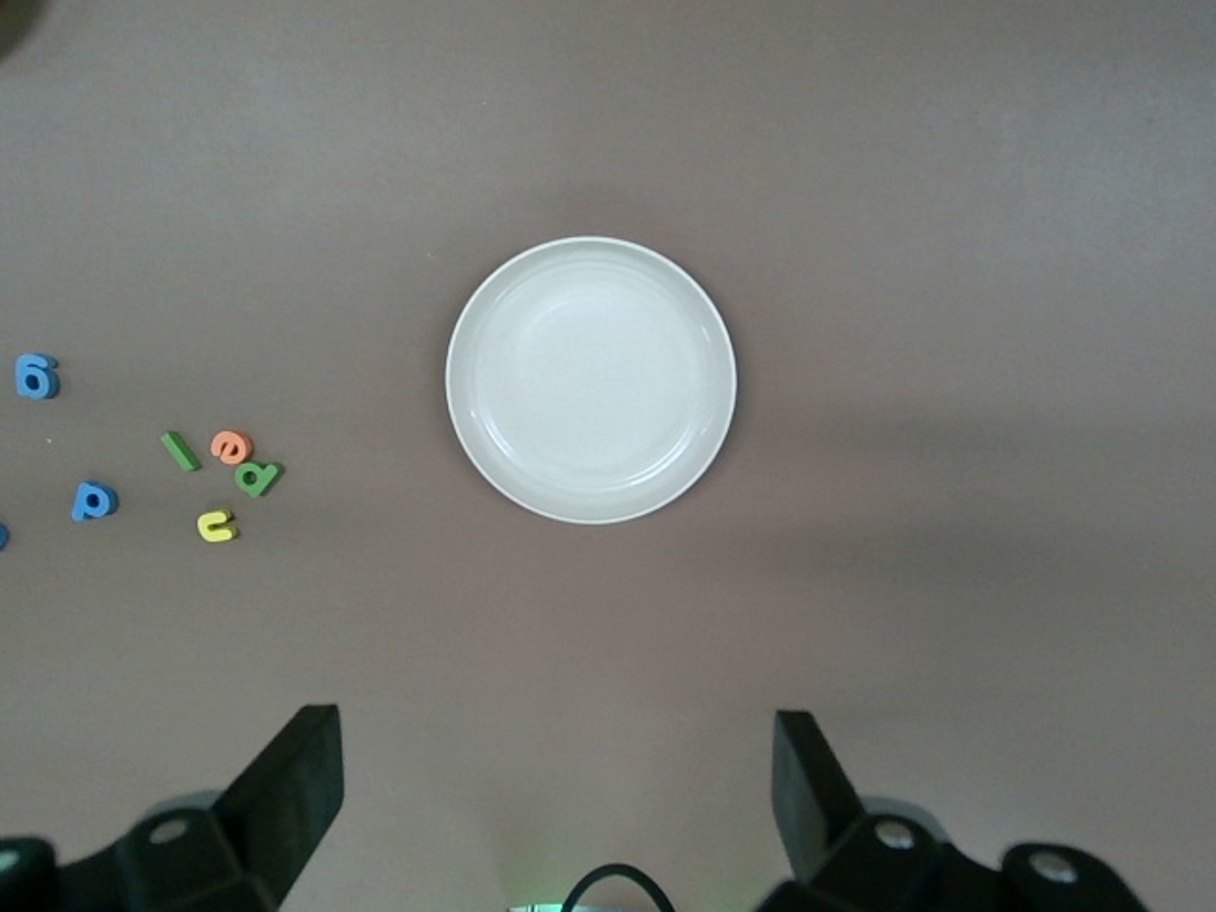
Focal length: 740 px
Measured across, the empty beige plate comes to 201 mm.
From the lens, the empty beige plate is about 524 mm away.
